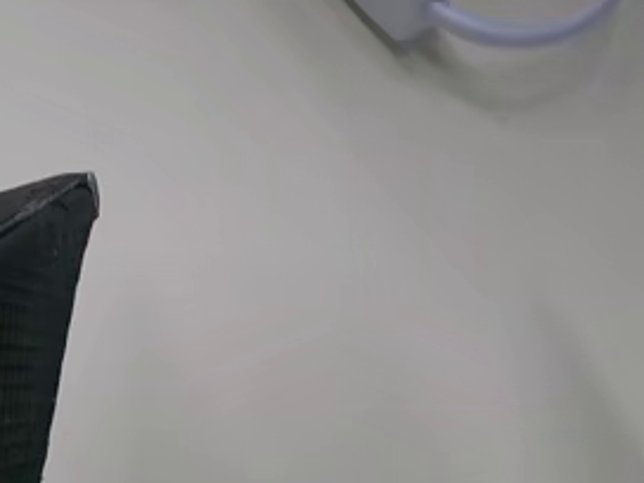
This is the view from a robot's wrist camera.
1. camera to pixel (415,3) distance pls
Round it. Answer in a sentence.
From the lens, pixel (415,3) is about 7 in away.
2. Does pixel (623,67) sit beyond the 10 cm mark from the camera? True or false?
True.
